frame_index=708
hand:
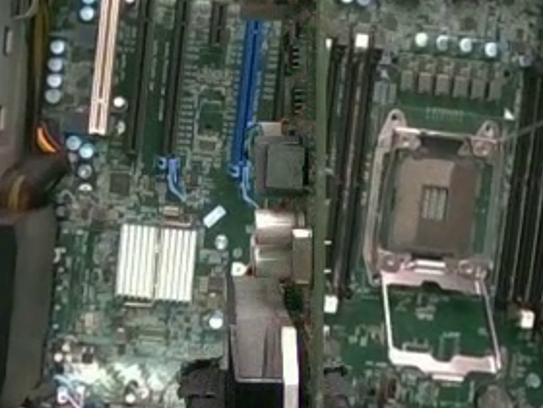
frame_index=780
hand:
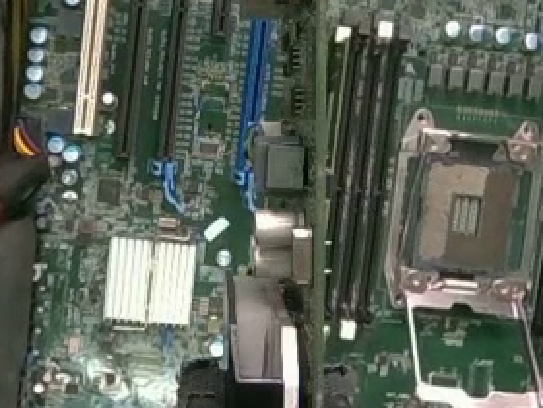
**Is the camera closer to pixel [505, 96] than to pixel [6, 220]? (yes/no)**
No.

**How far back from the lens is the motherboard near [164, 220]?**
0.383 m.

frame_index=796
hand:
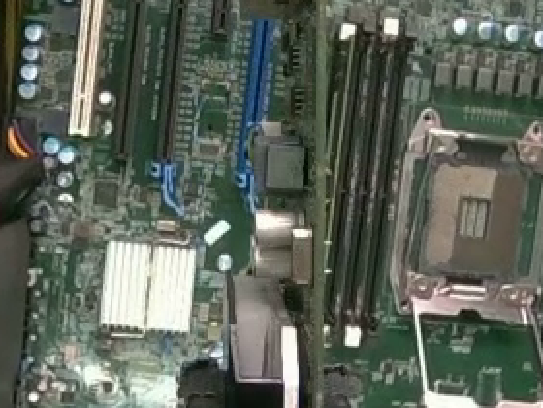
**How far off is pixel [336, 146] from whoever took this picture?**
0.377 m.

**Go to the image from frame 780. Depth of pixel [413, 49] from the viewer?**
0.389 m.

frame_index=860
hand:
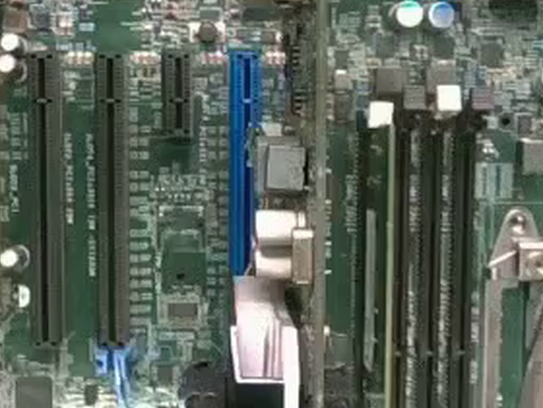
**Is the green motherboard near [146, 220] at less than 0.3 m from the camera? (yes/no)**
Yes.

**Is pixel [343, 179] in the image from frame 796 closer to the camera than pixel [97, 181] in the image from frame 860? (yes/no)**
No.

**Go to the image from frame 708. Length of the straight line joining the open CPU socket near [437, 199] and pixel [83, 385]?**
0.231 m.

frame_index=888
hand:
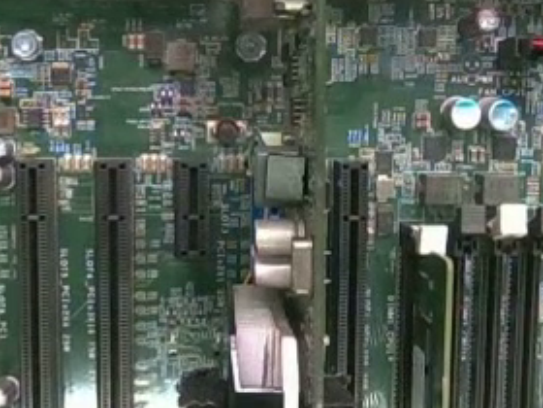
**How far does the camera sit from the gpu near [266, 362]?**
0.128 m.

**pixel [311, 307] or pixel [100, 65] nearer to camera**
Pixel [311, 307].

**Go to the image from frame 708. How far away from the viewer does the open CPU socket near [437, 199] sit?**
0.451 m.

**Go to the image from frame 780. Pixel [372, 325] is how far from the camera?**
0.399 m.

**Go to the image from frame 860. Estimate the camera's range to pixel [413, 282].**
0.246 m.

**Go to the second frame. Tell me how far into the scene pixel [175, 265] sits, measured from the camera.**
0.384 m.

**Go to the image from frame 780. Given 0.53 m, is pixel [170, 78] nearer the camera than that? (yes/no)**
Yes.

